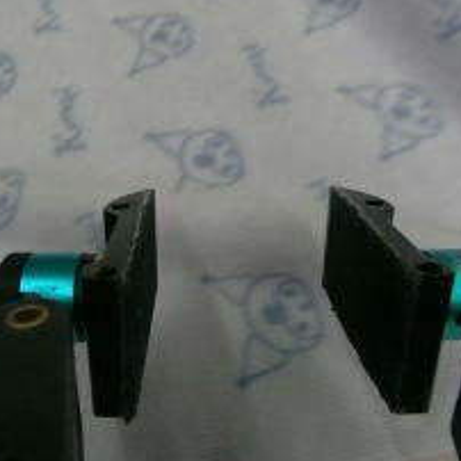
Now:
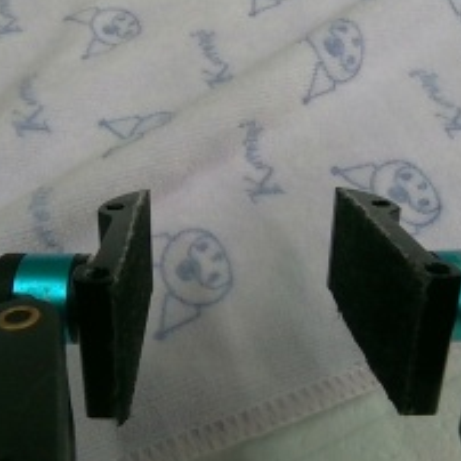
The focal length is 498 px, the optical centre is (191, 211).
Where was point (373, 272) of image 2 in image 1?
on the gripper
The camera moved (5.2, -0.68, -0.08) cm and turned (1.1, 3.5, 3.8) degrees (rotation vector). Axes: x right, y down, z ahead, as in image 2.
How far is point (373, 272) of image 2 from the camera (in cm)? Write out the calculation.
Same point in image 1: it moves with the camera, so can't triangulate
Depth ≈ 8.4 cm
